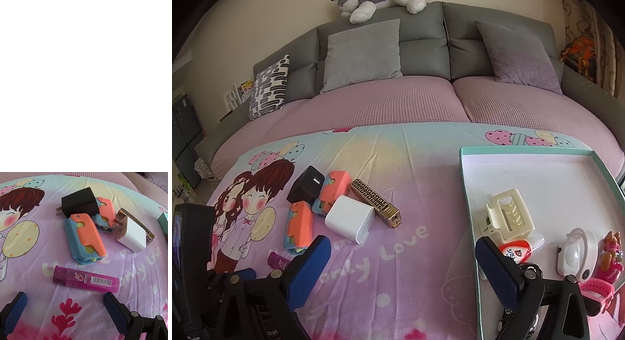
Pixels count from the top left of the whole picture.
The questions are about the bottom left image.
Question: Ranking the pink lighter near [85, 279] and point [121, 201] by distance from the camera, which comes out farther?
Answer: Point [121, 201].

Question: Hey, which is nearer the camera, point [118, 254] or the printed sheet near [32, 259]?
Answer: Pretty sure it's the printed sheet near [32, 259].

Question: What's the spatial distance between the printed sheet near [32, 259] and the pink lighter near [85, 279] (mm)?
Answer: I get 72 mm.

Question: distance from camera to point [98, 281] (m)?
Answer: Depth: 0.112 m.

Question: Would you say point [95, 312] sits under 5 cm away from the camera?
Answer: no

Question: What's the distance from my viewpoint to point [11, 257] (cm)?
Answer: 11.3 cm from the camera.

